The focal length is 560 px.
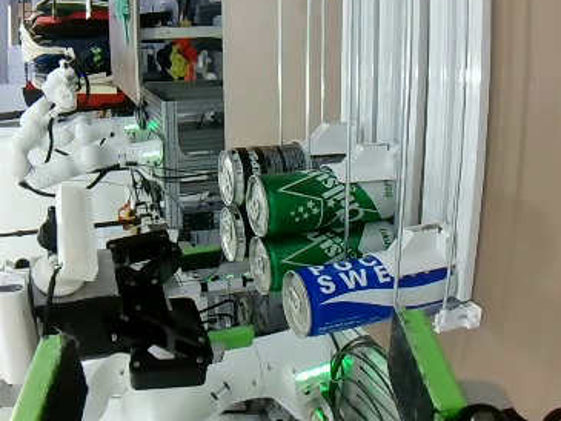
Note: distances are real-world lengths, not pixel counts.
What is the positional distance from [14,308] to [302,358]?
704 millimetres

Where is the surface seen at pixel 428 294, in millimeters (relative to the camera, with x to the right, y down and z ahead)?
(115, 66, 426)

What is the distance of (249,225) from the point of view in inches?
20.67

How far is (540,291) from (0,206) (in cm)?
424.1

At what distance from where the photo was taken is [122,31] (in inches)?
97.86

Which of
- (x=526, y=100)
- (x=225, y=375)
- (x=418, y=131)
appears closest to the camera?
(x=526, y=100)

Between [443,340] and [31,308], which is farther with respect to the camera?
[443,340]

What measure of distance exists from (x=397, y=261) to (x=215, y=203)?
2527 millimetres

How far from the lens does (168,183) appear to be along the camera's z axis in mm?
2678

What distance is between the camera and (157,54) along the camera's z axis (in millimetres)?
4333

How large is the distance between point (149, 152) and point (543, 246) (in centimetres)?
249.8

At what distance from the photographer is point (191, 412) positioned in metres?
0.90

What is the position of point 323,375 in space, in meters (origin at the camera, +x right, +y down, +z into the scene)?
(0.078, 0.296, 0.976)

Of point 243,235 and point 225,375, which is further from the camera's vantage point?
point 225,375

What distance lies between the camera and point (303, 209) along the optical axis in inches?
18.24

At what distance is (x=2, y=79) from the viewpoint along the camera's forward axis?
244.83 inches

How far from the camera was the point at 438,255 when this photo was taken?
43.2 centimetres

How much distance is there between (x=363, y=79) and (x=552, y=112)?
23.6cm

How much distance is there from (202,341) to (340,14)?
0.37 m

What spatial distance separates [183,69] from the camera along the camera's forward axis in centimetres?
444.6

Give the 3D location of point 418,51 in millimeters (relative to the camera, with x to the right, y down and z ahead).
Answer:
(117, -132, 448)

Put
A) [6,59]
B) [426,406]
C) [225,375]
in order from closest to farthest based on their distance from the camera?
1. [426,406]
2. [225,375]
3. [6,59]

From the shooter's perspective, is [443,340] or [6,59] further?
[6,59]
